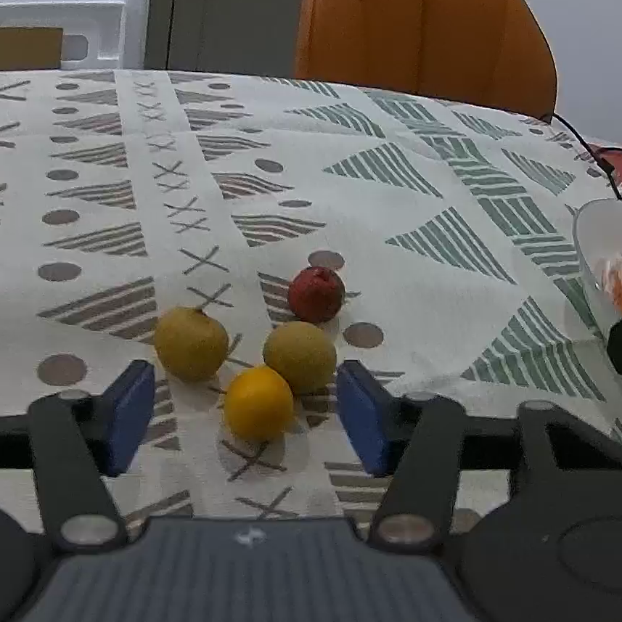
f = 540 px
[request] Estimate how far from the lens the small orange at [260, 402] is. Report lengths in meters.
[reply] Estimated at 0.172 meters.
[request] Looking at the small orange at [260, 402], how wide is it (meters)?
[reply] Approximately 0.023 meters.
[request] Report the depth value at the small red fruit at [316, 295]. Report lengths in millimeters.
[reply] I'd estimate 225 millimeters.
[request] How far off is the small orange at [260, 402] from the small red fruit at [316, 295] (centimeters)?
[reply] It's about 6.6 centimeters.
